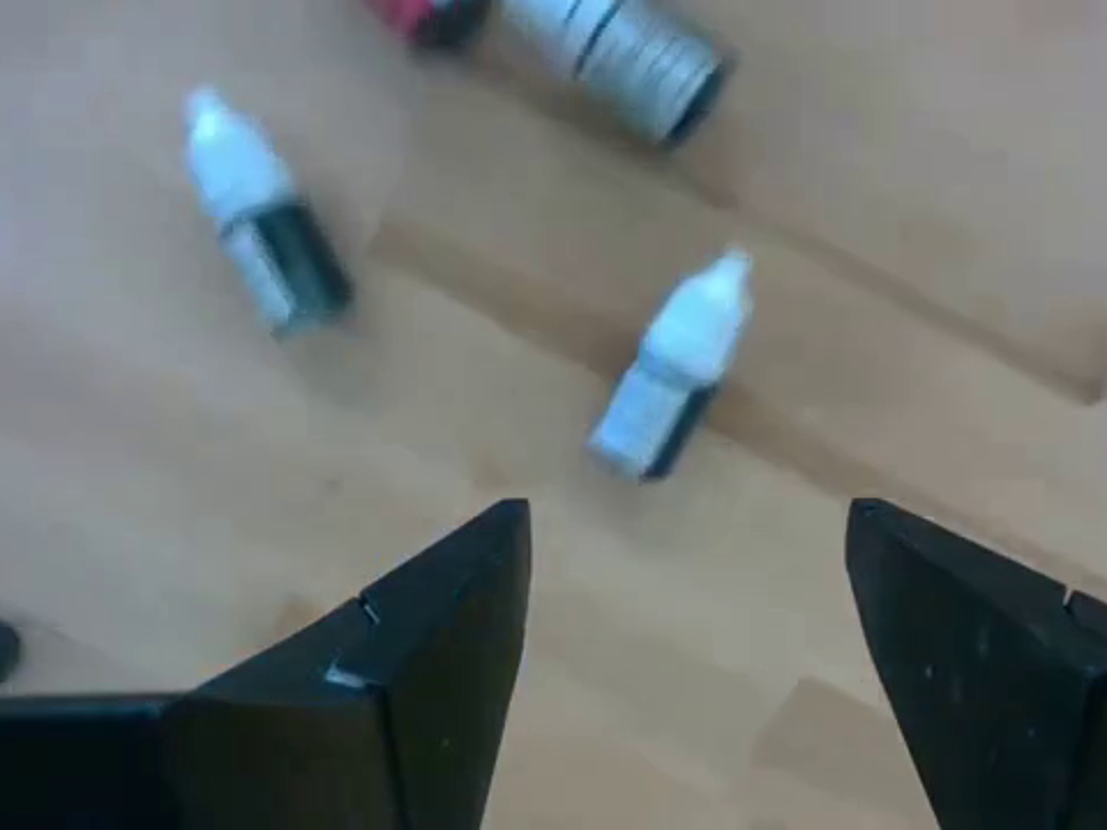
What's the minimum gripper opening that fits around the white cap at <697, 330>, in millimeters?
Approximately 15 millimeters.
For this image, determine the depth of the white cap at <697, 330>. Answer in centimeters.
About 14.6 centimeters.
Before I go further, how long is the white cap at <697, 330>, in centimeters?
About 2.6 centimeters, I think.
